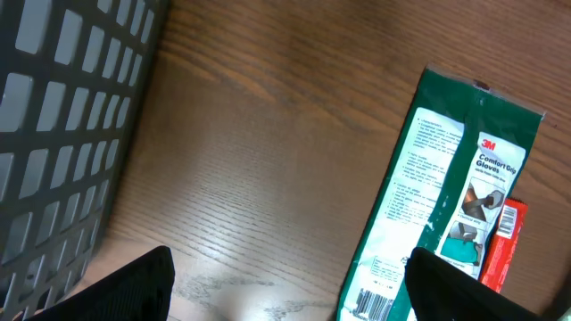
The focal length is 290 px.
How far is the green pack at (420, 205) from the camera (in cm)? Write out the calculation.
Physical span ≈ 12.3 cm
Edge pixels: (379, 190), (490, 232)
Apparent span = √((490 − 379)² + (232 − 190)²) = 119 px
Depth = focal length × physical span ÷ apparent span = 290 × 12.3 ÷ 119 = 30.0 cm
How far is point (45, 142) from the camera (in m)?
0.15
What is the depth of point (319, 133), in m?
0.30
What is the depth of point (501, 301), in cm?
6.0
